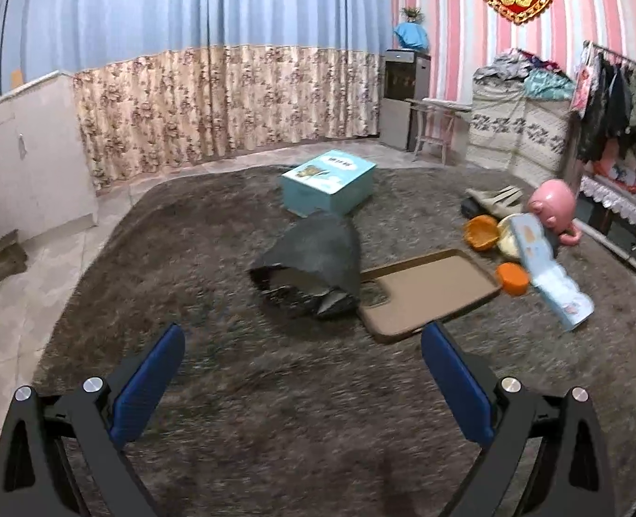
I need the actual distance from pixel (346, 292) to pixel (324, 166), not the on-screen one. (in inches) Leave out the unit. 7.9
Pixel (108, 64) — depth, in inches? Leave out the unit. 49.3
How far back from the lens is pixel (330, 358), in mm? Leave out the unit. 187
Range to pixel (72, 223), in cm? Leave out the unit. 126.0
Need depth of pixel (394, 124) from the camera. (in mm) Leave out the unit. 2589
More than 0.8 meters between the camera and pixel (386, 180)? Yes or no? No.
